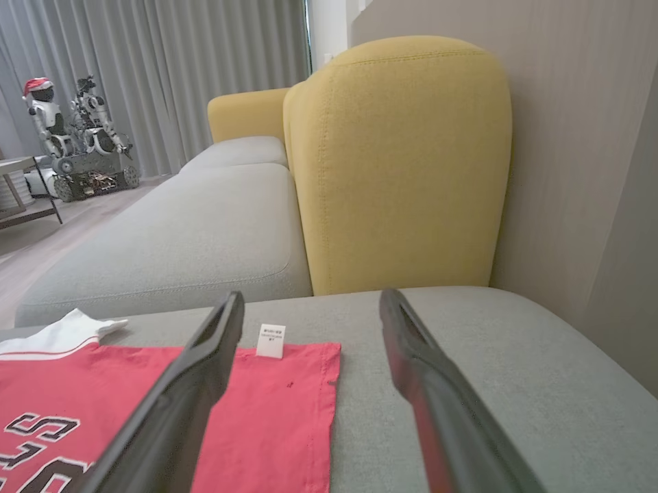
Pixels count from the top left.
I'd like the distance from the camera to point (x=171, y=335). 38 centimeters
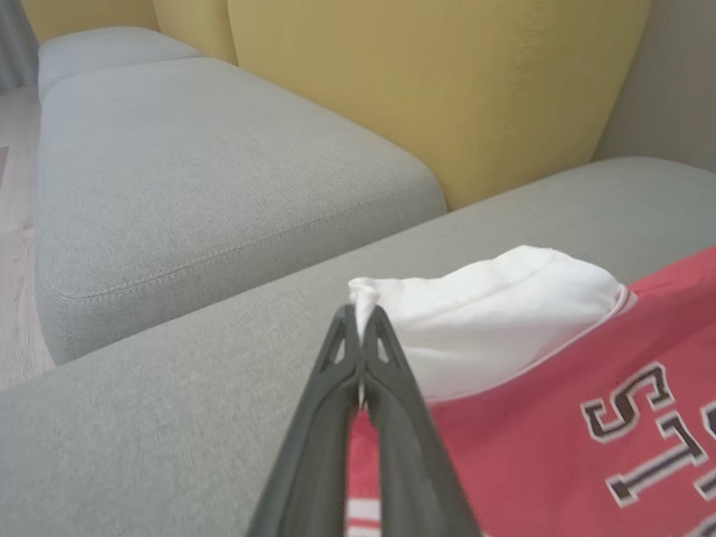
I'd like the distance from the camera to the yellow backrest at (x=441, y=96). 57 centimeters
